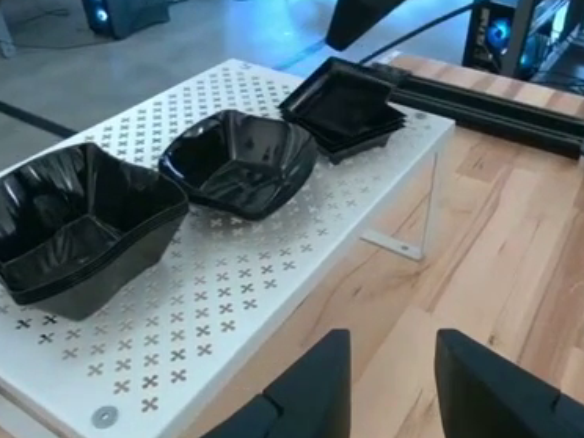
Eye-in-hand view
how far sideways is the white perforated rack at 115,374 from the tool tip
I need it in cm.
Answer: That's 10.9 cm left.
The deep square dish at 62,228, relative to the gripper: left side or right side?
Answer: Confirmed: left.
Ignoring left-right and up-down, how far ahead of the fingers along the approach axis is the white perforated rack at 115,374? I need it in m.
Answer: Still 0.087 m.
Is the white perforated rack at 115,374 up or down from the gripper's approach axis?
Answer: The gripper should go down.
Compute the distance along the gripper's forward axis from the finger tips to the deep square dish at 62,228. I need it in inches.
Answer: About 6.3 in along the axis.
